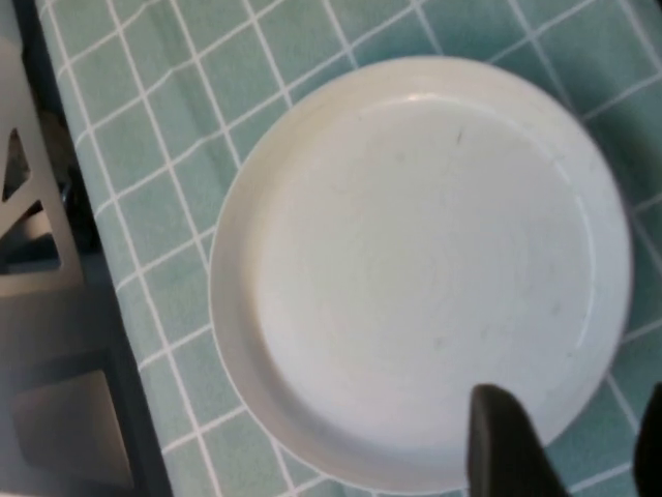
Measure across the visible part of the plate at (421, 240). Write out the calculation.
True size: about 21.0 cm
Edge pixels: (226, 370), (610, 175)
Size in pixels = sqrt((610 - 226)^2 + (370 - 175)^2) = 431 px
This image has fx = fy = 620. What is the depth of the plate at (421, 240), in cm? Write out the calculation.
Distance = focal length * true size / size in pixels = 620 * 21.0 / 431 = 30.2 cm
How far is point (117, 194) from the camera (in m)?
0.39
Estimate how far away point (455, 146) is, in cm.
31.3
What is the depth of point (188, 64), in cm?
38.5
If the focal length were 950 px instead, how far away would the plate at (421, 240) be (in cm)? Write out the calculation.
Distance = focal length * true size / size in pixels = 950 * 21.0 / 431 = 46.3 cm
